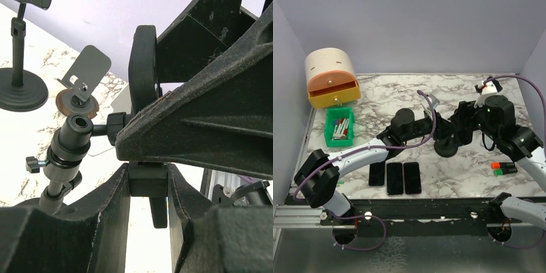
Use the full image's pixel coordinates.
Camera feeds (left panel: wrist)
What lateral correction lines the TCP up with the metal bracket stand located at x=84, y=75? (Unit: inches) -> left by 5.6 in
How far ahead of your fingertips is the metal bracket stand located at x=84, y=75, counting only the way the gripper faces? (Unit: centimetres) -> about 30.4 cm
